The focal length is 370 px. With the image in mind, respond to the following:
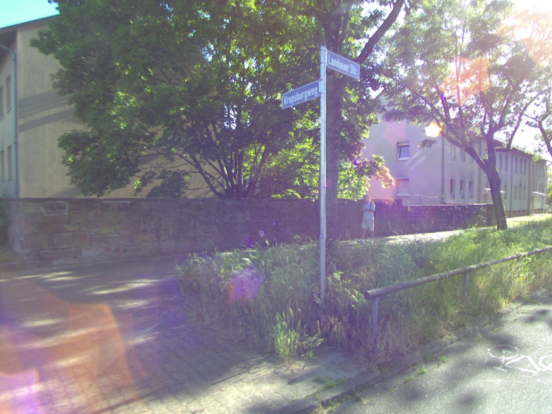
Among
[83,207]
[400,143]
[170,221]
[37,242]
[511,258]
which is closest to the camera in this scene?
[511,258]

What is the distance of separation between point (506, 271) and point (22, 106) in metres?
16.2

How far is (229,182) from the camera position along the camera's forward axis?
14.5 m

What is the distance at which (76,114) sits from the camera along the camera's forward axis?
45.4ft

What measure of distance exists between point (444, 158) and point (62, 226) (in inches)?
958

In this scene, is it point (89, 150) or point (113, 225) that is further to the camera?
point (89, 150)

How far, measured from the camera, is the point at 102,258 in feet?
27.6

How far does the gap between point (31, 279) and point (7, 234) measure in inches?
124

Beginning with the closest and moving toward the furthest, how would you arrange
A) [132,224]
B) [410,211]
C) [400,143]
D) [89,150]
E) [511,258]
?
[511,258] → [132,224] → [89,150] → [410,211] → [400,143]

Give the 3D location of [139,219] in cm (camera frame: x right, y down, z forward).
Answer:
(-325, 29, 889)

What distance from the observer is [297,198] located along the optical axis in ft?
39.7

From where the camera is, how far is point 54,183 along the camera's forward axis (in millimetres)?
14694

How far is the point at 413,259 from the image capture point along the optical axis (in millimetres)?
6378

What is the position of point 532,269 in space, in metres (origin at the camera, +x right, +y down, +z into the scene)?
(4.98, 1.16, 6.93)

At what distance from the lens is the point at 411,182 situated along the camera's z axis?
27.0 m

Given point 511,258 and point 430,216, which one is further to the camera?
point 430,216

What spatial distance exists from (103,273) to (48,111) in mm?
10292

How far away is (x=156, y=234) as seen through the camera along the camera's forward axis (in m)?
9.15

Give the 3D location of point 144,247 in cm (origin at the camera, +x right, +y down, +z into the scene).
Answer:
(-318, 95, 899)

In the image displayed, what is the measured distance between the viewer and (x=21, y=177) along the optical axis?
13991 millimetres

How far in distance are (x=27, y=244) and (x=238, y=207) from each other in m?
5.04

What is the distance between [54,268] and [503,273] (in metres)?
8.80

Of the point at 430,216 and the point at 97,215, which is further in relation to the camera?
the point at 430,216
